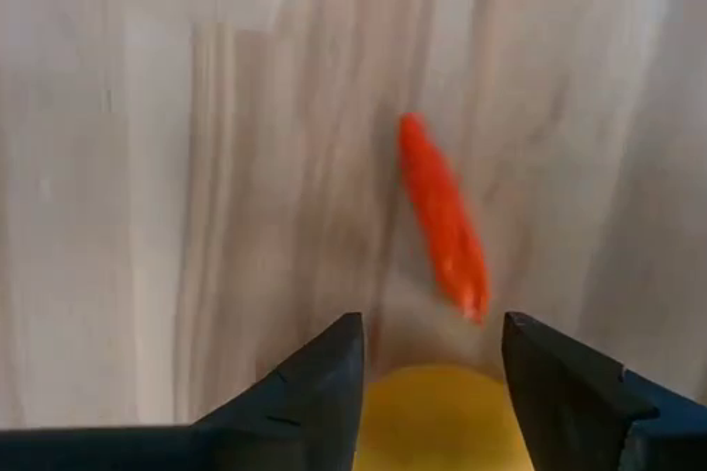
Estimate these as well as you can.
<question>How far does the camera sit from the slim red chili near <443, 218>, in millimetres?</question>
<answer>I'd say 117 millimetres.</answer>
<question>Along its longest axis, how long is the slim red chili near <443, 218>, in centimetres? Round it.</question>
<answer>6 centimetres or so.</answer>
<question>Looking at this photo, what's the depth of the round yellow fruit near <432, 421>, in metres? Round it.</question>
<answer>The round yellow fruit near <432, 421> sits about 0.11 metres away.</answer>
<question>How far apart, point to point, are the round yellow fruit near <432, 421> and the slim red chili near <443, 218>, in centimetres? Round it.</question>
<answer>5 centimetres</answer>
